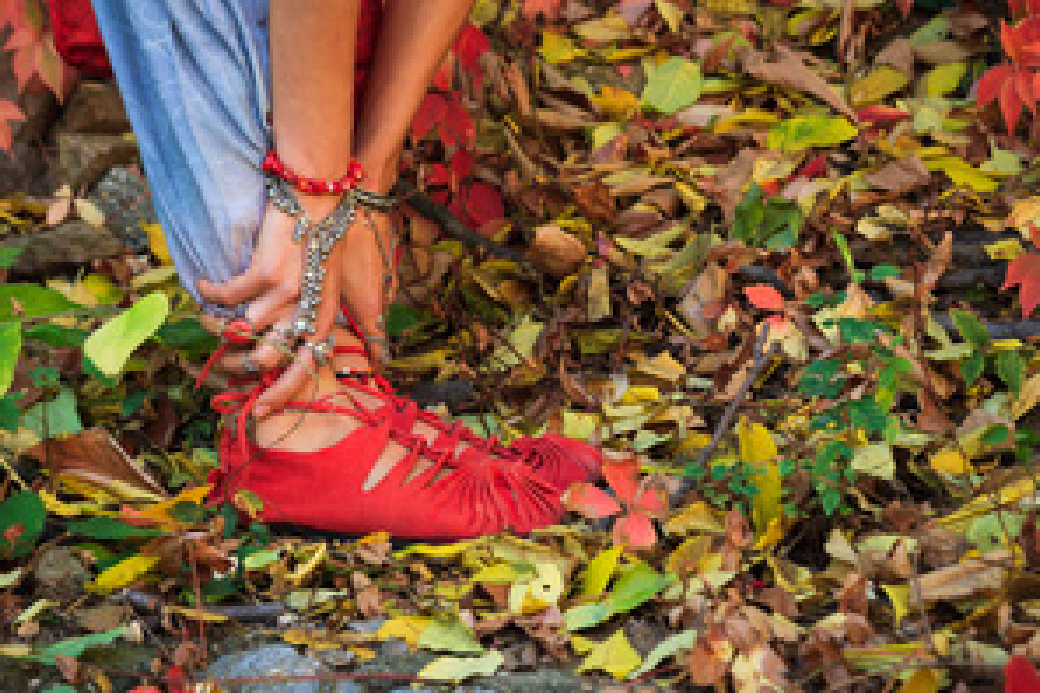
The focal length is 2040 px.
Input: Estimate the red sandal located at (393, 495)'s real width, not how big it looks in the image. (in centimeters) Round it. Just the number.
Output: 9
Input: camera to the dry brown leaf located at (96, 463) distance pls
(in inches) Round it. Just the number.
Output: 58
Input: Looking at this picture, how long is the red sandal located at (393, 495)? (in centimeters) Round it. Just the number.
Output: 24
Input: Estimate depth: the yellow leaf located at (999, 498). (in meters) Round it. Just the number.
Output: 1.33
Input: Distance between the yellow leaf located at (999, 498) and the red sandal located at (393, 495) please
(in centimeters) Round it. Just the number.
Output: 40
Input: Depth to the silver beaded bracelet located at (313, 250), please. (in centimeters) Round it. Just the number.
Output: 140
